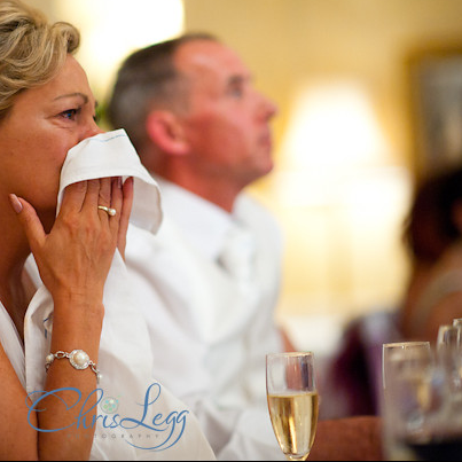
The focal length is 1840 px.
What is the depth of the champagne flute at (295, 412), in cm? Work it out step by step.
Endpoints: (289, 352), (298, 460)
Real size ≈ 15.6 cm
Apparent size = √((298 - 289)² + (460 - 352)²) = 108 px
Depth = focal length · real size / apparent size = 1840 · 15.6 / 108 = 265.8 cm
